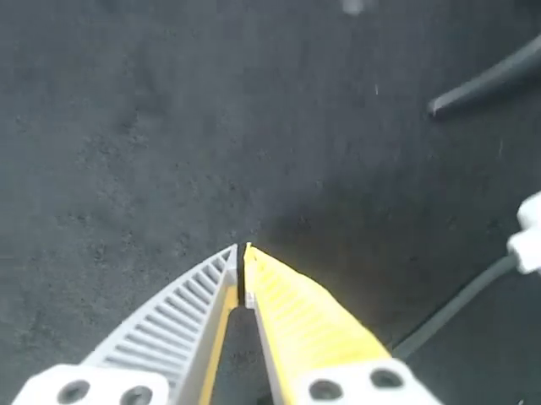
[INFO] closer to camera (the point at (26, 232) vs the point at (412, 42)): the point at (412, 42)
[INFO] further back: the point at (303, 15) or the point at (54, 312): the point at (54, 312)
[INFO] range the point at (87, 185) to the point at (92, 300): 46 millimetres
[INFO] camera depth of the point at (87, 185): 143 millimetres
[INFO] true distance the point at (412, 42) to the point at (54, 312): 165 millimetres
